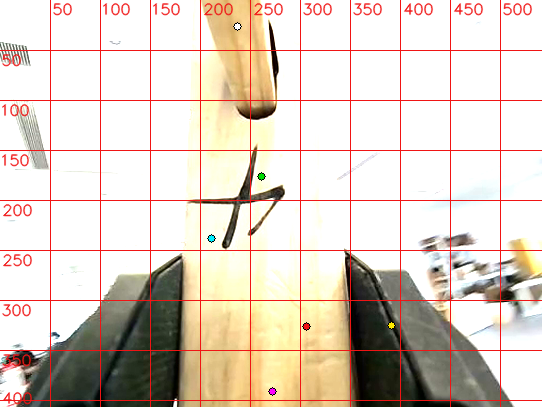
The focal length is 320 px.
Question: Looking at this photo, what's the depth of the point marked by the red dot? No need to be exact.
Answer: About 3 inches.

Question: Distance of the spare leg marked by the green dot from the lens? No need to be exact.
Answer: 3 inches or so.

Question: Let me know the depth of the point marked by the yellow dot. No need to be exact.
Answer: The camera is 2 inches from the point marked by the yellow dot.

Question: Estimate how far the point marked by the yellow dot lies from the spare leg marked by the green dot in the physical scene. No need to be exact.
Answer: That's roughly 2 inches.

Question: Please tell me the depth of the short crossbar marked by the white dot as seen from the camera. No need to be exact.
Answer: I'd say 3 inches.

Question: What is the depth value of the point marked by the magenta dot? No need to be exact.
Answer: I'd say 3 inches.

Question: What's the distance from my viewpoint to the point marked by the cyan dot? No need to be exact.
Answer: About 3 inches from the camera.

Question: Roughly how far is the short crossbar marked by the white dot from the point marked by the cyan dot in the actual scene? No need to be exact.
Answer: It comes to 2 inches.

